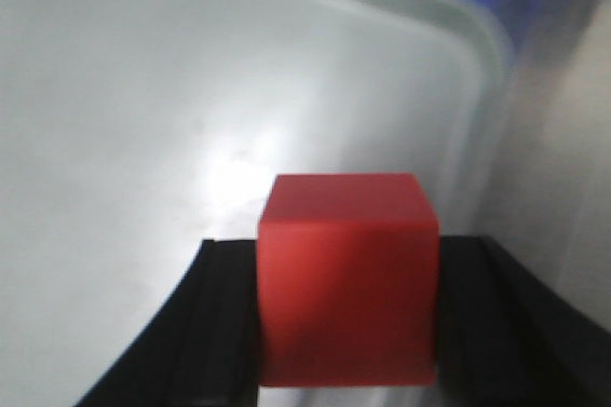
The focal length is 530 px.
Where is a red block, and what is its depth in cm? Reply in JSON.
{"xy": [349, 242], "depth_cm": 10.1}
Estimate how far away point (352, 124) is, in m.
0.227
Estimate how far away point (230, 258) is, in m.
0.106
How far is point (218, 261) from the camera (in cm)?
10.5
